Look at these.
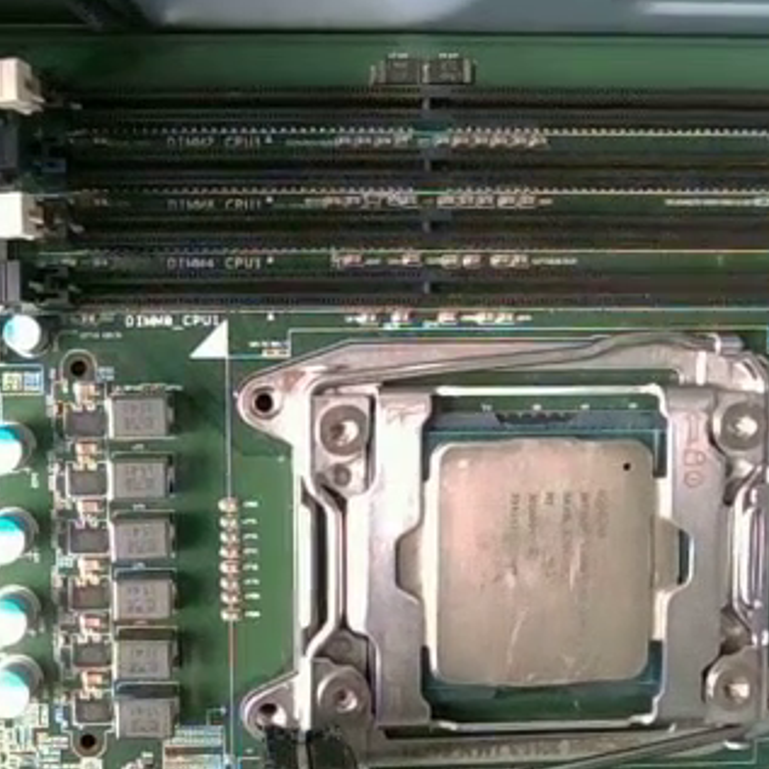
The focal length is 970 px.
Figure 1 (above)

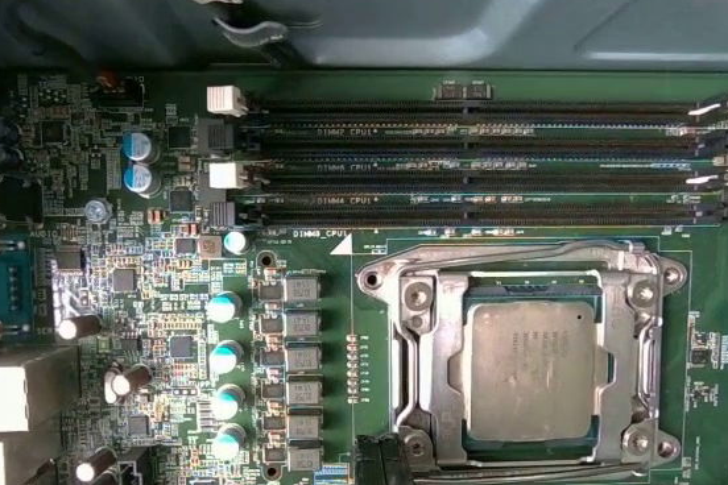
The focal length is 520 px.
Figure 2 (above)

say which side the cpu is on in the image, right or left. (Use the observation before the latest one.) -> Right
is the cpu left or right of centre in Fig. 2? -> Right
